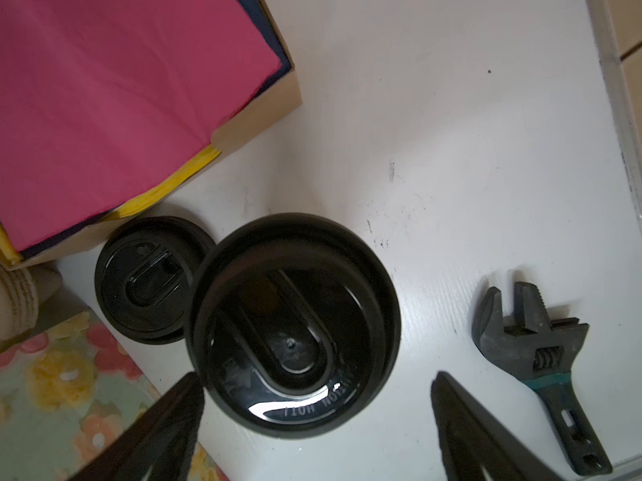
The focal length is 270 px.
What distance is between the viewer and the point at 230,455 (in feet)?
0.798

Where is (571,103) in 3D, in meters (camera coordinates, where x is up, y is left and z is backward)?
(0.098, -0.192, -0.210)

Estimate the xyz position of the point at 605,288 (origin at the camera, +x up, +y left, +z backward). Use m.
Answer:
(-0.038, -0.237, -0.231)

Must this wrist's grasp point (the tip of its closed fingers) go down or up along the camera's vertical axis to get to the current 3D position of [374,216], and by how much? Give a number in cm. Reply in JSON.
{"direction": "up", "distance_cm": 6.7}

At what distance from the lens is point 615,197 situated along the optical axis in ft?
0.726

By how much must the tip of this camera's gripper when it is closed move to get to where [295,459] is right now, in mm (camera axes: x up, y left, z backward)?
(-135, 21, -150)

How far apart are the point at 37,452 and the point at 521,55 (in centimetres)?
38.9

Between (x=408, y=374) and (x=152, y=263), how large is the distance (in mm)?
221

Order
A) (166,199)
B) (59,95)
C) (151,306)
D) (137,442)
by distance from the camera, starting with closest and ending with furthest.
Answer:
(137,442), (59,95), (151,306), (166,199)

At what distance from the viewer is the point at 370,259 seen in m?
0.104

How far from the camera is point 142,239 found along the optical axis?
0.186 m

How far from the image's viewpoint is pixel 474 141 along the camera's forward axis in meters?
0.211

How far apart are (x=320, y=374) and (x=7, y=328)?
7.77 inches

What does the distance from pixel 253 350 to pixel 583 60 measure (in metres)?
0.297

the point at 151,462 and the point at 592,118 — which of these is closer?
the point at 151,462

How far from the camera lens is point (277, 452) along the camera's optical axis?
0.801ft

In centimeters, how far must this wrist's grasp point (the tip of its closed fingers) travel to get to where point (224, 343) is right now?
3.7

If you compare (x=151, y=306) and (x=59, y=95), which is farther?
(x=151, y=306)

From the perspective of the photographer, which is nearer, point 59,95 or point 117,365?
point 59,95

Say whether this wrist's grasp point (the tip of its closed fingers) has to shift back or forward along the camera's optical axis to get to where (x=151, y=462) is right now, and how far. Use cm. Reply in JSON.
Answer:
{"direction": "back", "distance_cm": 2.6}

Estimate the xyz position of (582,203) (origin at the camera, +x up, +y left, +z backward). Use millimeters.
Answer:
(28, -209, -221)

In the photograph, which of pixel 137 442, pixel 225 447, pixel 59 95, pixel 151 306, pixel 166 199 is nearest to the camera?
pixel 137 442

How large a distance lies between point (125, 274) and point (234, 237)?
0.137m

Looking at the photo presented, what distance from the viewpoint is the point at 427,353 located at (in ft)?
0.769

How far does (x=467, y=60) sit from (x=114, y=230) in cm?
28.8

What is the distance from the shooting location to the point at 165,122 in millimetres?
150

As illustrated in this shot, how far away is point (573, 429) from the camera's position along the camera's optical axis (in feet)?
0.792
